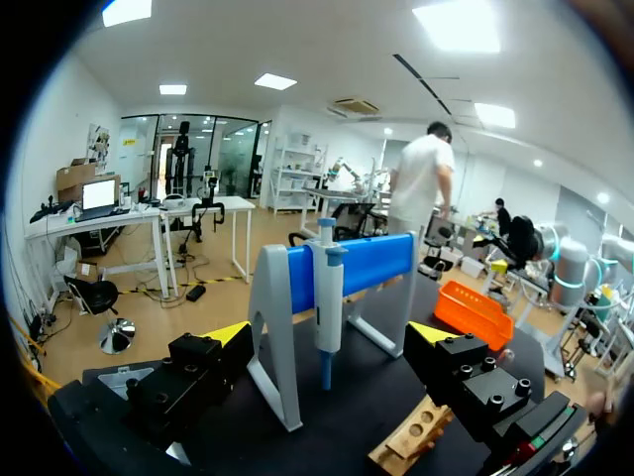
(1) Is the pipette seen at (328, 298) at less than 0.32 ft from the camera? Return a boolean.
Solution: false
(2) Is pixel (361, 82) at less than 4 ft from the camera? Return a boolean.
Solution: false
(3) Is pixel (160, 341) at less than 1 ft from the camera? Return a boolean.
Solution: false
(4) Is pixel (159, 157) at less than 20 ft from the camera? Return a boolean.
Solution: true
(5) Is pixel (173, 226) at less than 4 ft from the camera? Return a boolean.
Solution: false
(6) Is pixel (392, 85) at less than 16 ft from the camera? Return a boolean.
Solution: true
